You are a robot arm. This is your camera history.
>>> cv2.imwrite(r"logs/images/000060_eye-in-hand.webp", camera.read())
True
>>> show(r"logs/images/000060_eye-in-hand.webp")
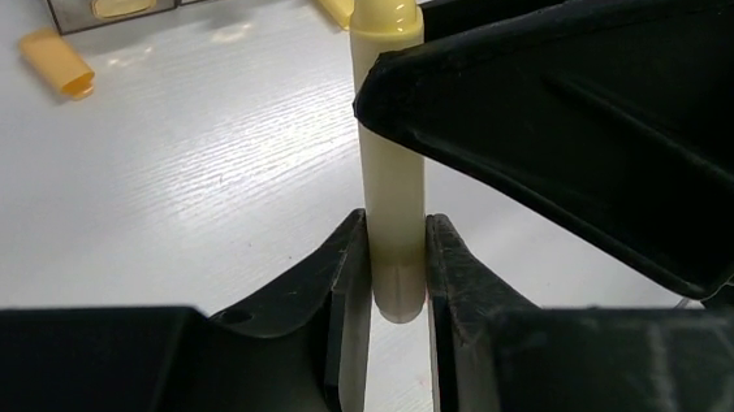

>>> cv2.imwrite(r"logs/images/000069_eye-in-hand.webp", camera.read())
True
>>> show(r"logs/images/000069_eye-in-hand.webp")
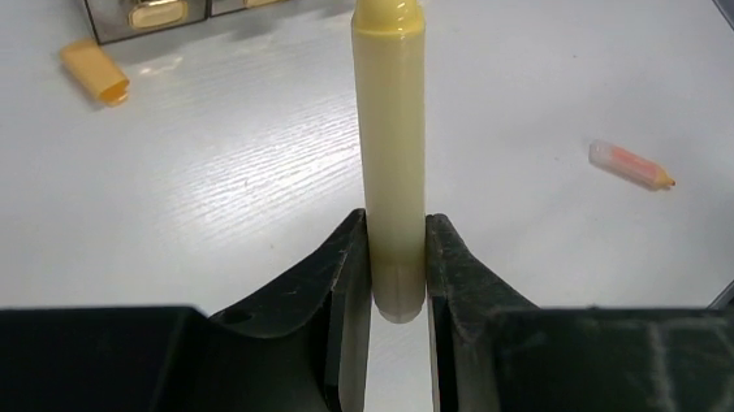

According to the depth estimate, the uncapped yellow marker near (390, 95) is 10 centimetres from the camera.
